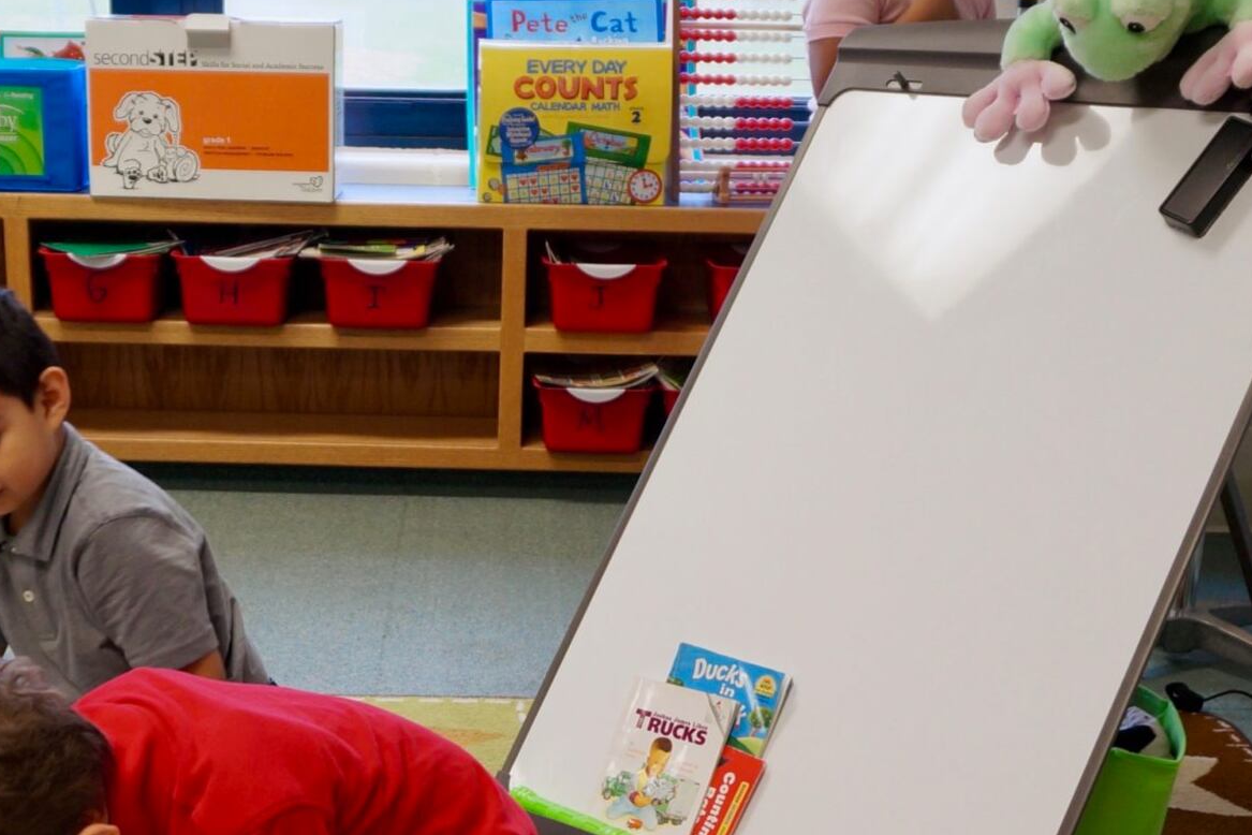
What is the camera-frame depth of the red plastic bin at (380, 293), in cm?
365.0
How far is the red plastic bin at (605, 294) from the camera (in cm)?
366.0
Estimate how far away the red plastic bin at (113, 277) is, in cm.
362.5
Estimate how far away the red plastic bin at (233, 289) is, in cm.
363.3
